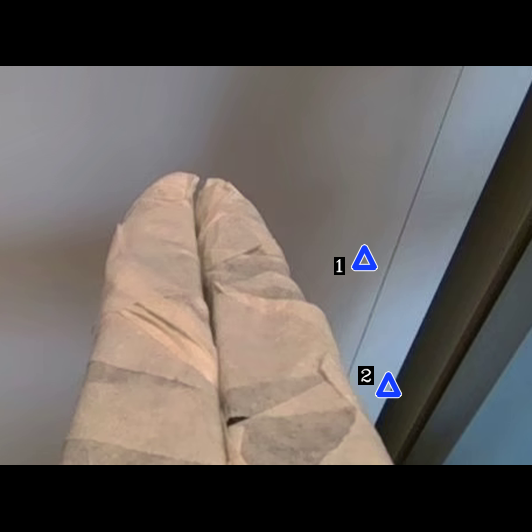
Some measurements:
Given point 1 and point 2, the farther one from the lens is point 2.
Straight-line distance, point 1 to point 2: 27 centimeters.
